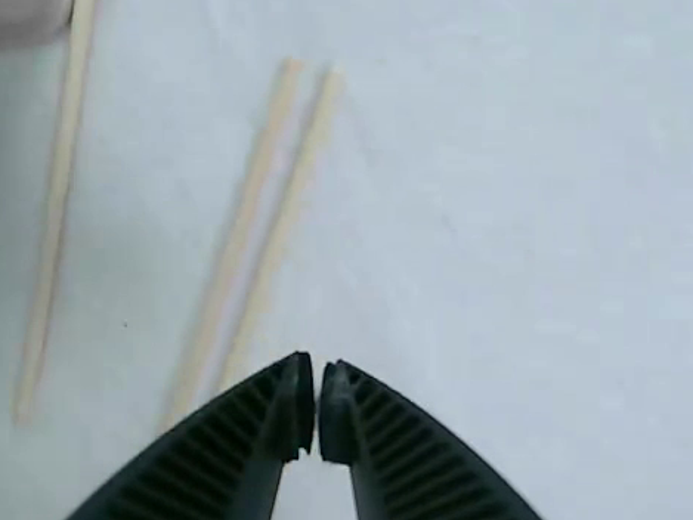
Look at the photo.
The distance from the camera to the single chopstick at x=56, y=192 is 0.22m.
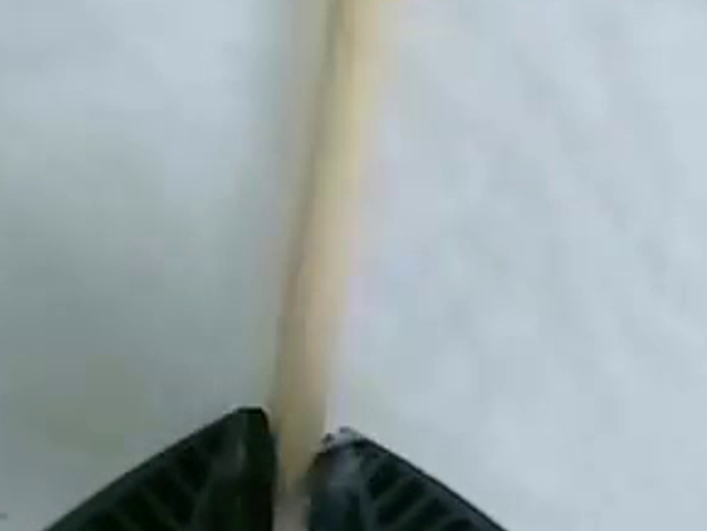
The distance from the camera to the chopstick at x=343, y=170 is 0.12m.
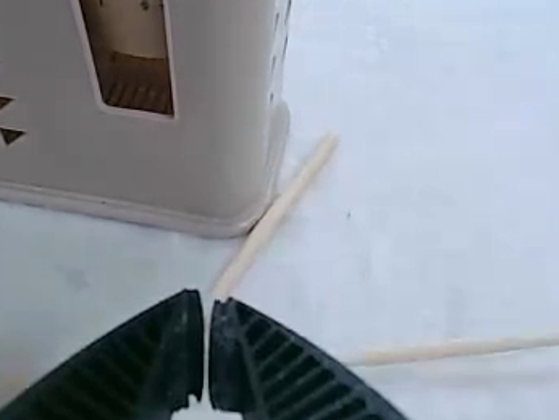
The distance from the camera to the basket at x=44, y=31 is 0.18m.
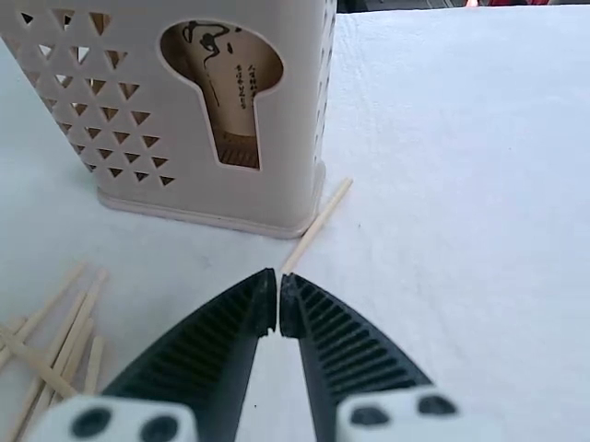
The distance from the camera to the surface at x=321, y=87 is 0.18m.
